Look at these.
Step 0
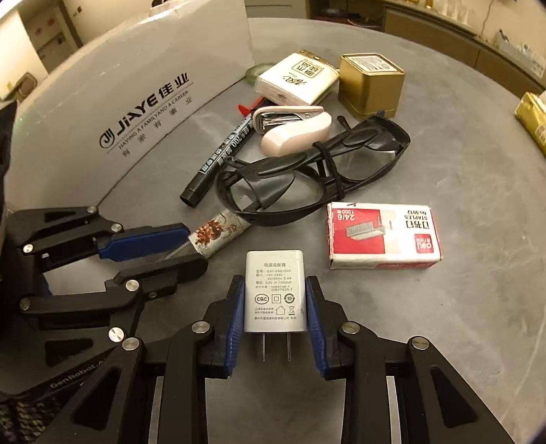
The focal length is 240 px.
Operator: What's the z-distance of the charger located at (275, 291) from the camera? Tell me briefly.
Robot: Roughly 0.105 meters.
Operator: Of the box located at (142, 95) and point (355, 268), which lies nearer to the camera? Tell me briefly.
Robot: Point (355, 268), by the look of it.
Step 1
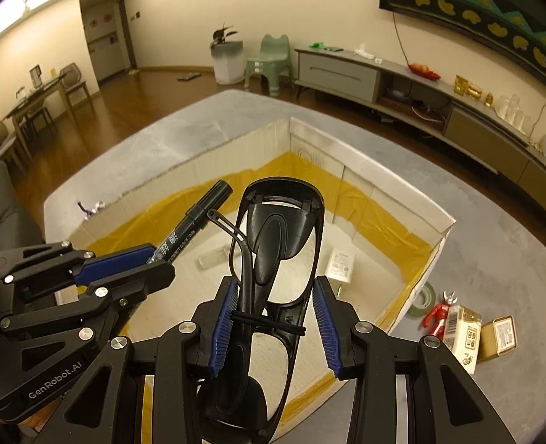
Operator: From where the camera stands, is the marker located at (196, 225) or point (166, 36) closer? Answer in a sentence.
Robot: That's the marker located at (196, 225).
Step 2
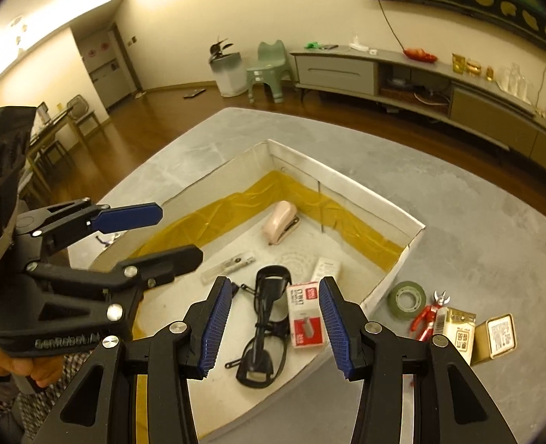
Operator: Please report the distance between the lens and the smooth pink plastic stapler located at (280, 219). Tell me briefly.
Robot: About 0.318 meters.
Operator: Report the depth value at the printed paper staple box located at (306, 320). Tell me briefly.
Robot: 0.225 meters or so.
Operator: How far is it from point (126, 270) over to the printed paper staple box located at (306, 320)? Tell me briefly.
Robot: ~0.182 meters
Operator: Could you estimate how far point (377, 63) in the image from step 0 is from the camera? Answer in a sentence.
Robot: Point (377, 63) in the image from step 0 sits about 0.157 meters away.
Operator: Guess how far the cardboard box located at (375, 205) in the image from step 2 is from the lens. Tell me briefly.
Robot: Close to 0.196 meters.
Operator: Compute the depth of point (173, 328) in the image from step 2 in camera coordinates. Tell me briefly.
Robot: 0.075 meters.
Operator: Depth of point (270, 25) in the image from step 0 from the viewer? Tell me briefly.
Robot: 0.369 meters, roughly.
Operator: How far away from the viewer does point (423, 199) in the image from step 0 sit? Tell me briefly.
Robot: Approximately 0.146 meters.
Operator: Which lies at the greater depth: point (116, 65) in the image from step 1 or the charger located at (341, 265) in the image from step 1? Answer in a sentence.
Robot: I think point (116, 65) in the image from step 1.
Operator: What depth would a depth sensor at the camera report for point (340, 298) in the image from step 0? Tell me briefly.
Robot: Depth: 0.123 meters.
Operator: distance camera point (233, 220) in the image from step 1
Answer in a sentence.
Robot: It's 0.301 meters away.
